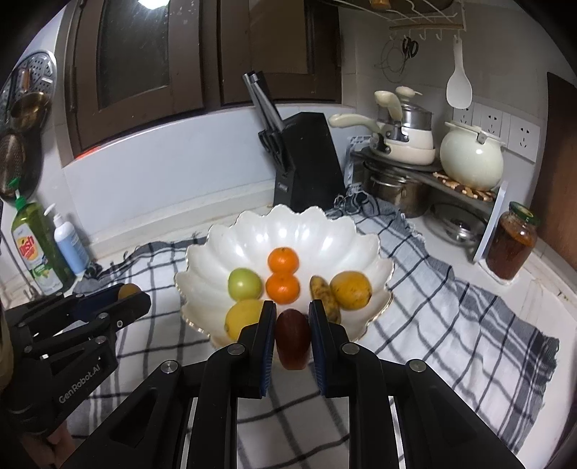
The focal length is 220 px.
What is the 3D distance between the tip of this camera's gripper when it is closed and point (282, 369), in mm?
143

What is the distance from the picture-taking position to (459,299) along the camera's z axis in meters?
0.280

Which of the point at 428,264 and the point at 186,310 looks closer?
the point at 186,310

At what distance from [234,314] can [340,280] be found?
0.140 metres

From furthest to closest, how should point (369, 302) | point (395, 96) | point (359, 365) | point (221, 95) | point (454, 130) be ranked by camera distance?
point (221, 95)
point (454, 130)
point (395, 96)
point (369, 302)
point (359, 365)

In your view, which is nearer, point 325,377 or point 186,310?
point 325,377

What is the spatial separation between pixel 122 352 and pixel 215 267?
20.7 cm

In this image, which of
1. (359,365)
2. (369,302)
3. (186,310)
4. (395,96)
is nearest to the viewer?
(359,365)

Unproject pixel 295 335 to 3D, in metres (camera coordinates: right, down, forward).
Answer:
(0.002, 0.042, 0.102)

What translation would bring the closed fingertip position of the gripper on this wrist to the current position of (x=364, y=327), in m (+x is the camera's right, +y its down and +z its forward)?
(0.072, 0.043, 0.077)

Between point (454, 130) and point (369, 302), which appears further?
point (454, 130)

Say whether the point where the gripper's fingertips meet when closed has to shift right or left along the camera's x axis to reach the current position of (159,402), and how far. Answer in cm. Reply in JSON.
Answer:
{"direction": "left", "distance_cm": 3.9}

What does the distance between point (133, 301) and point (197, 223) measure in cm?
40.6

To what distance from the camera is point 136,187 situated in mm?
401

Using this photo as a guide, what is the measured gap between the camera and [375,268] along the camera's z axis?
0.294 m

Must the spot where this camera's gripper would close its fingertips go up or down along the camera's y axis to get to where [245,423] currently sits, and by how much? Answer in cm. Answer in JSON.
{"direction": "down", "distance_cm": 14.5}

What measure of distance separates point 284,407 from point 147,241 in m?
0.468

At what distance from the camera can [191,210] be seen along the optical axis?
480 millimetres

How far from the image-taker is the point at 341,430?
0.541 ft

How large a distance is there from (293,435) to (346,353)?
0.583 ft

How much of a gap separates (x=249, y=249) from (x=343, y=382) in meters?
0.332

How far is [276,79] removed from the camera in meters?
0.464

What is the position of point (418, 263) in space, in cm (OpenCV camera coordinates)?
(22.4, 2.7, 34.9)

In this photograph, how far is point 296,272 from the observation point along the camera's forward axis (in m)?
0.351

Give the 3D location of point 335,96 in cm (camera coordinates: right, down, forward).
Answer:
(13.4, -46.1, 55.6)

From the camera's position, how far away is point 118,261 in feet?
1.301

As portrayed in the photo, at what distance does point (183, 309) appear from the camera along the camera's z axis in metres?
0.217
